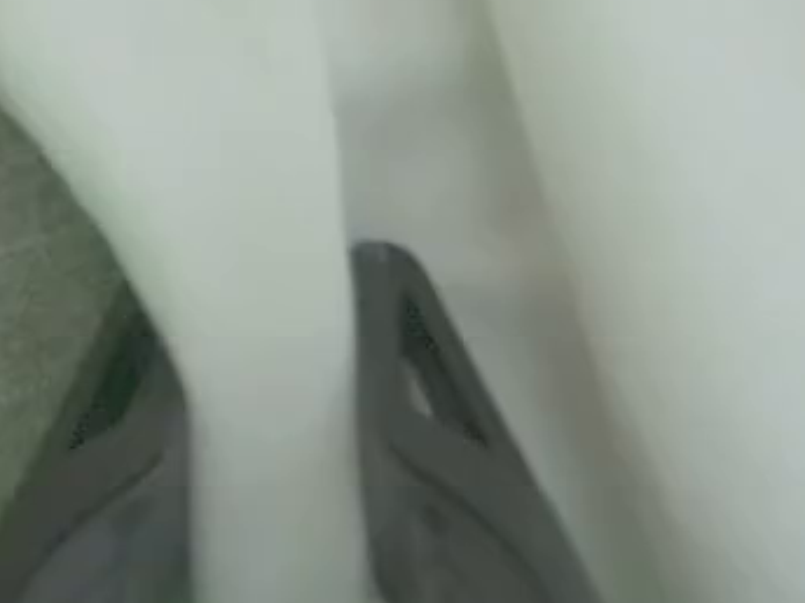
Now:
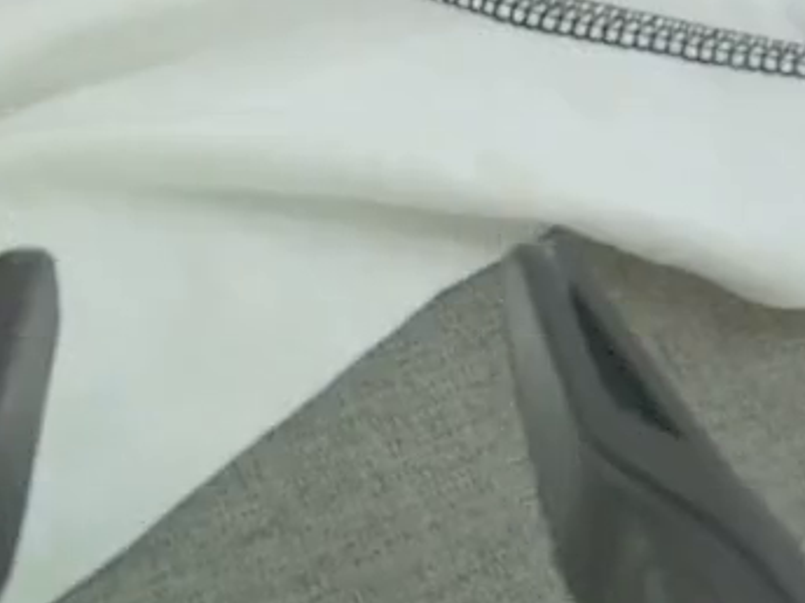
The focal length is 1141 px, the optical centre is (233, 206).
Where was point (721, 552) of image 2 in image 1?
on the gripper
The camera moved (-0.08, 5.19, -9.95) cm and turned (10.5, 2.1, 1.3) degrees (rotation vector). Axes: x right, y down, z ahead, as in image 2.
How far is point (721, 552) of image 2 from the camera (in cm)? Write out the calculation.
In image 1: it moves with the camera, so can't triangulate
Estimated depth ≈ 7.1 cm
